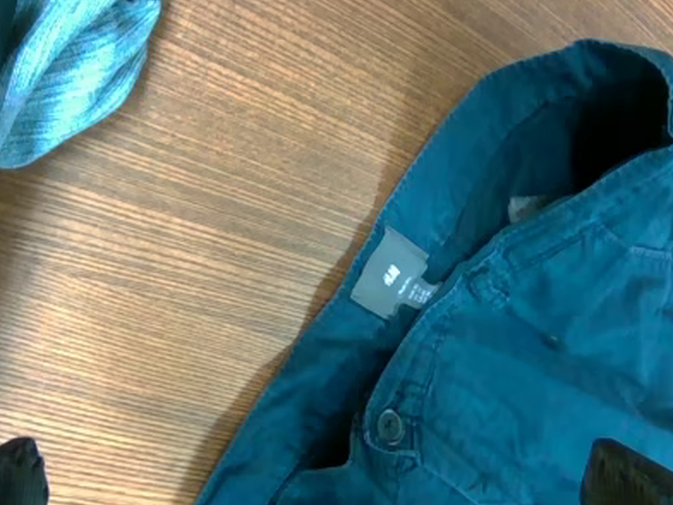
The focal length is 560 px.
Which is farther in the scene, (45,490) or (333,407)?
(333,407)

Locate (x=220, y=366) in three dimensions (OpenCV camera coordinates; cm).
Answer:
(-5.5, 5.4, 26.1)

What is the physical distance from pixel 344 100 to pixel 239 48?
5.5cm

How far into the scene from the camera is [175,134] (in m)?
0.236

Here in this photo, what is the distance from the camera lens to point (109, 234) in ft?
0.754

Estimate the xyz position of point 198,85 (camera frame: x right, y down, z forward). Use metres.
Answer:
(-0.059, -0.071, 0.237)

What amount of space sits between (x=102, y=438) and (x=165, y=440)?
2.8 centimetres

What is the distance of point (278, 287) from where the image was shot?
268mm

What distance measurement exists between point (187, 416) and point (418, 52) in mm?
209

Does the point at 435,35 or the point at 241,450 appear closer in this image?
the point at 241,450

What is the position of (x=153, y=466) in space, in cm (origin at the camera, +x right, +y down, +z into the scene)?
(-8.5, 10.0, 25.3)

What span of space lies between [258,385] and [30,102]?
0.159 meters

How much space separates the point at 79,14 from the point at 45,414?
0.160 meters

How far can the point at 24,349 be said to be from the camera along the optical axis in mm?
222

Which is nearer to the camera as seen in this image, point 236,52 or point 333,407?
point 236,52

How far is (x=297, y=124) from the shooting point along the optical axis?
0.259 meters

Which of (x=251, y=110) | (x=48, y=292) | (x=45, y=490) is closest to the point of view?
(x=45, y=490)

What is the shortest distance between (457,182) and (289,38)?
0.336ft

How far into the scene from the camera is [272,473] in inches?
10.34

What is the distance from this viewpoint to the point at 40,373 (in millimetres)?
226

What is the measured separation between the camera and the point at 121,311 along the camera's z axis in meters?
0.237

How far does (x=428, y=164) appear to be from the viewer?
0.272 meters

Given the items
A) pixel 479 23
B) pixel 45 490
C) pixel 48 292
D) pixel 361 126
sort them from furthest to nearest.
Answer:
pixel 479 23, pixel 361 126, pixel 48 292, pixel 45 490
